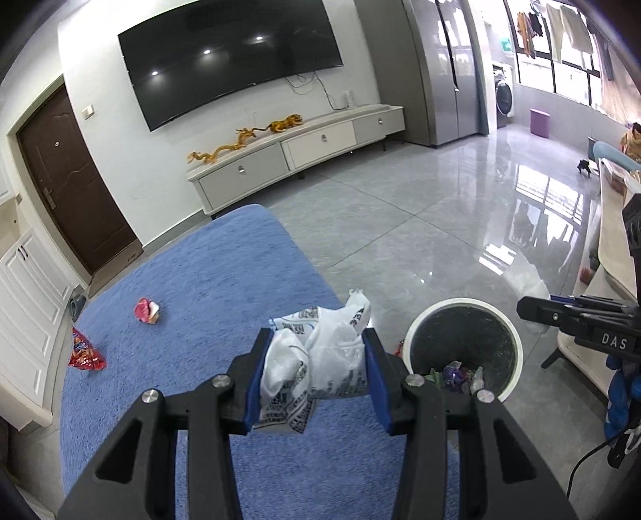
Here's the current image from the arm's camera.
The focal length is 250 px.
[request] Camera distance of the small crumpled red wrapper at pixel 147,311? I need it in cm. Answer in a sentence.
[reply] Its depth is about 30.6 cm.
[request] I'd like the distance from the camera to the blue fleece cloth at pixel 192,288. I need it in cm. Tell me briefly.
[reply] 35.2 cm from the camera.
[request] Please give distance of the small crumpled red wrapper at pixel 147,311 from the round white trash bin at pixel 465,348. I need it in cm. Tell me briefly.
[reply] Approximately 65.2 cm.
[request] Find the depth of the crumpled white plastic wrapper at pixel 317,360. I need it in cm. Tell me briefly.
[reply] 9.9 cm or so.
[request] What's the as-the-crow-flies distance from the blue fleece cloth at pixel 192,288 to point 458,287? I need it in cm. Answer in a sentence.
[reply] I get 79.9 cm.
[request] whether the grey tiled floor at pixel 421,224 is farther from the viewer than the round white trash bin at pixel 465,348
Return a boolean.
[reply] true
